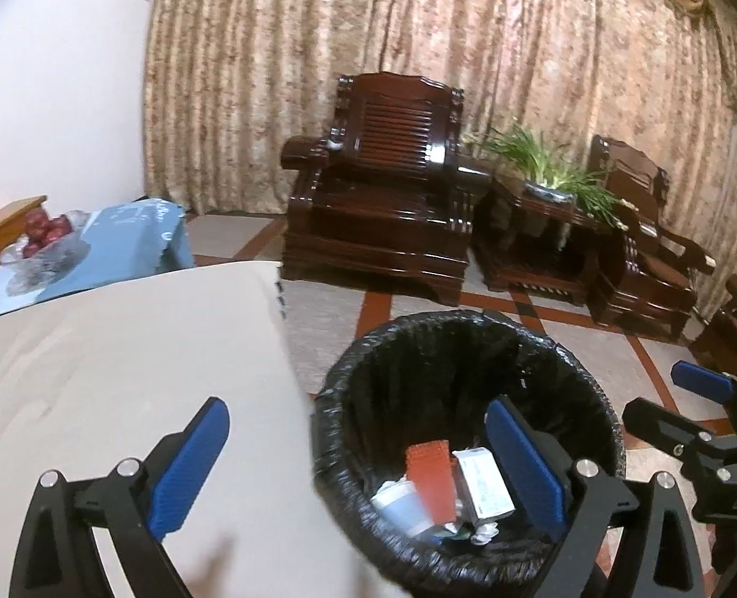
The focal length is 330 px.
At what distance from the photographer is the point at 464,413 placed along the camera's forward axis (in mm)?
449

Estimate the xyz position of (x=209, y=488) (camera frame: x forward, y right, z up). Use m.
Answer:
(0.221, -0.136, -0.162)

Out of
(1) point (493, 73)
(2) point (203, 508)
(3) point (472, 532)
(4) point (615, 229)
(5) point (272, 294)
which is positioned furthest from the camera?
(1) point (493, 73)

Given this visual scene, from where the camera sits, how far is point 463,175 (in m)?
1.126

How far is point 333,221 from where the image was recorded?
129.6 centimetres

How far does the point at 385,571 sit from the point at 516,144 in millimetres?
1771

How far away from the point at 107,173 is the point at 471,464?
2.521 metres

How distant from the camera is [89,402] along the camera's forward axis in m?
0.257

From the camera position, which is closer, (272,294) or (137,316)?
(137,316)

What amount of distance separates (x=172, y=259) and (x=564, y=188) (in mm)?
1756

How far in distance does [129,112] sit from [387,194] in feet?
6.624

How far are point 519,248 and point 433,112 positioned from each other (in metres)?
0.914

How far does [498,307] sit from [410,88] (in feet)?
4.176

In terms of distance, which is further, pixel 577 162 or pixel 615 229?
pixel 577 162

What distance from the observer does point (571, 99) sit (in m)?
1.453

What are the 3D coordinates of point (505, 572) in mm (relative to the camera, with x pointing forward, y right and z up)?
(156, 101, -194)

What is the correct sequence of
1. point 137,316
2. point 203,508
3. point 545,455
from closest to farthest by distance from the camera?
point 545,455, point 203,508, point 137,316

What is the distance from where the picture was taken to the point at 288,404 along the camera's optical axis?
0.313 meters

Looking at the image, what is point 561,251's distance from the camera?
1.844 meters

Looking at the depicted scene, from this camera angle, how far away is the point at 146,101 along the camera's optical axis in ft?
5.530

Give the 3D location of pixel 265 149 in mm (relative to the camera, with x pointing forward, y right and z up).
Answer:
(1943, -678, 1011)

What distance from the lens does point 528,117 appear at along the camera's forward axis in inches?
61.76

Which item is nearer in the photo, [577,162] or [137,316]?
[137,316]
